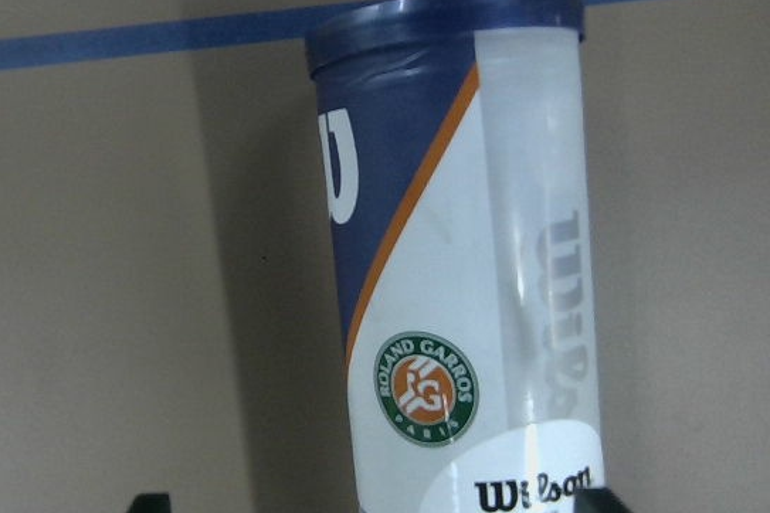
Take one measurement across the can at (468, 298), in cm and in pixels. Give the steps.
Real span ≈ 6.7 cm
Edges: (340, 304), (592, 293)
Span in pixels = √((592 − 340)² + (304 − 293)²) = 252 px
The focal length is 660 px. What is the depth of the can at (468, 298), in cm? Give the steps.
Distance from the camera = focal length × real span ÷ span in pixels = 660 × 6.7 ÷ 252 = 17.5 cm
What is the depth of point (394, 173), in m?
0.17
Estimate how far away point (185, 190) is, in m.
0.23
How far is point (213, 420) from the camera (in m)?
0.23
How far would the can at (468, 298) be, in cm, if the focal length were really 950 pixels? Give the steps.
Distance from the camera = focal length × real span ÷ span in pixels = 950 × 6.7 ÷ 252 = 25.3 cm
